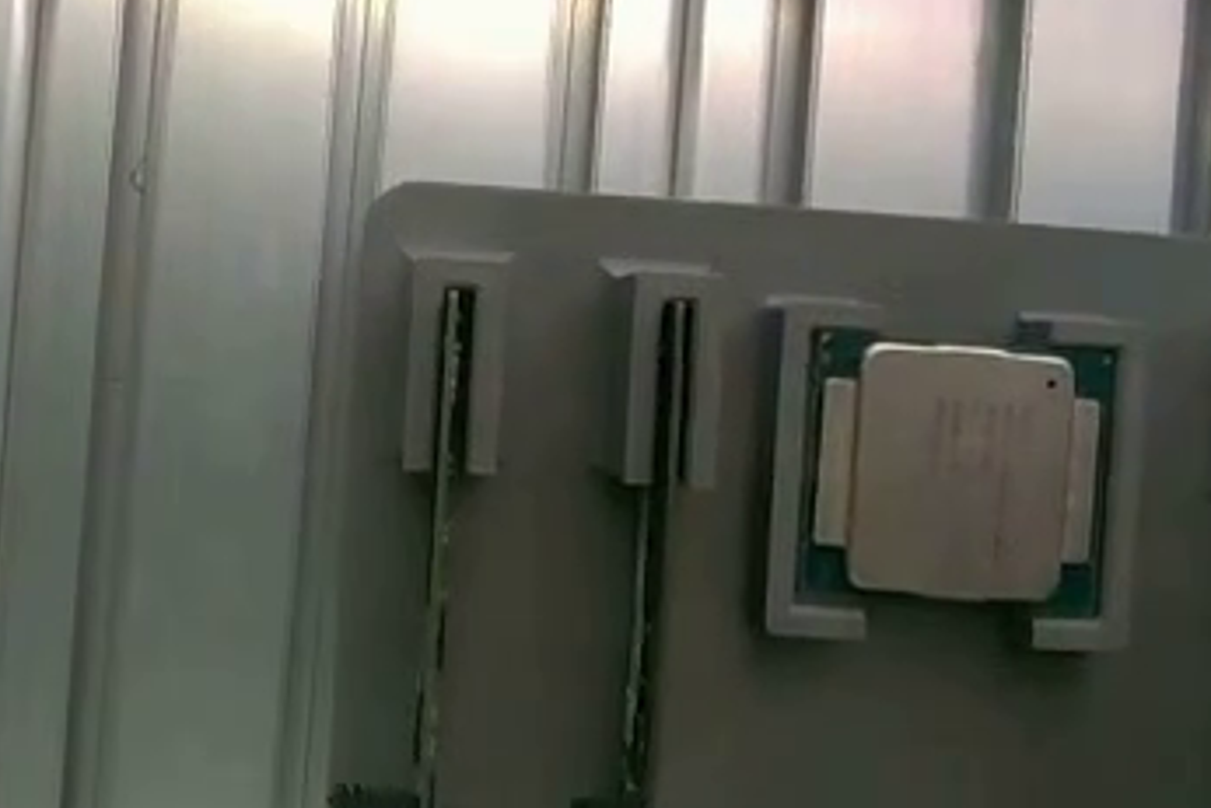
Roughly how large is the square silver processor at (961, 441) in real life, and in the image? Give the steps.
Physical size ~ 4.3 cm
Opposite edges: (953, 599), (966, 348)
Size in pixels = sqrt((966 - 953)**2 + (599 - 348)**2) = 251 px
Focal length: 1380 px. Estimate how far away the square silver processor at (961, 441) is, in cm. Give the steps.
Distance from the camera = focal length * physical size / size in pixels = 1380 * 4.3 / 251 = 23.6 cm
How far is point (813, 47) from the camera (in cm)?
25.7
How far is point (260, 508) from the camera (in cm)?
25.2
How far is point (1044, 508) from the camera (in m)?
0.236
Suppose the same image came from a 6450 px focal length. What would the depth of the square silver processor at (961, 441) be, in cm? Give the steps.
Distance from the camera = focal length * physical size / size in pixels = 6450 * 4.3 / 251 = 110.5 cm
